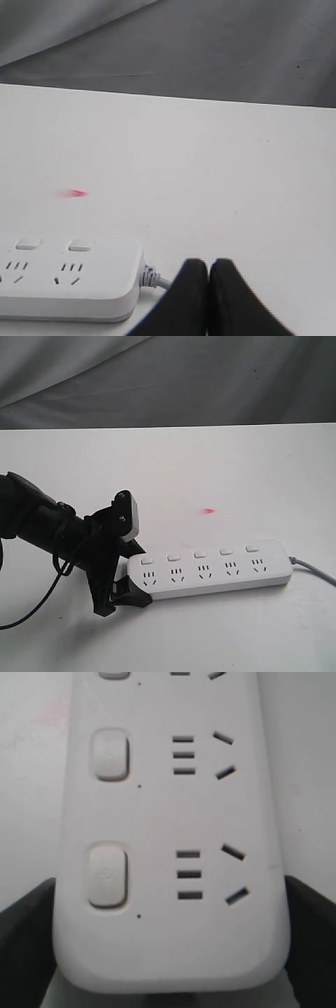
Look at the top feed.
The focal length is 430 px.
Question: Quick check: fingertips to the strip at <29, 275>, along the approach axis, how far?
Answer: About 17.8 centimetres, forward only.

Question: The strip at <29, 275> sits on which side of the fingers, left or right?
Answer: For the strip at <29, 275>, it's left.

